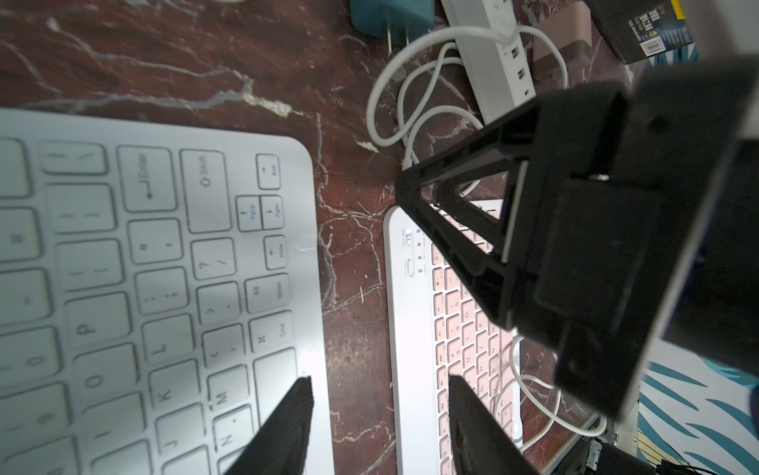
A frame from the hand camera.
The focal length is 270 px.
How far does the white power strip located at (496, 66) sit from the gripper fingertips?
About 7.6 in
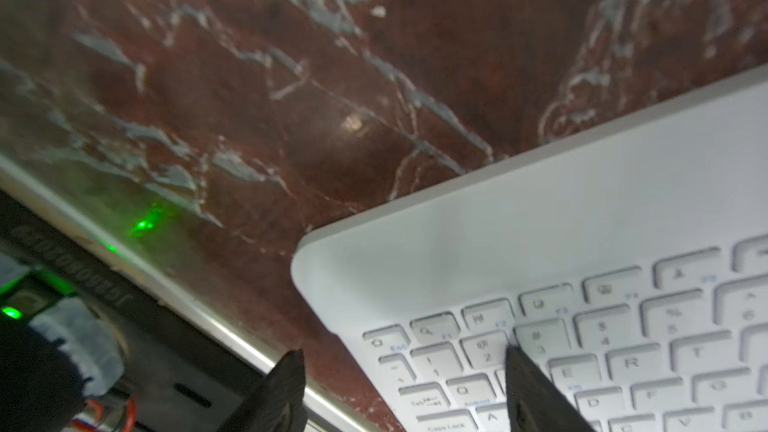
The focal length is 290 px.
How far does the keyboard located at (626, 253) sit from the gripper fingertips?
About 2.8 in
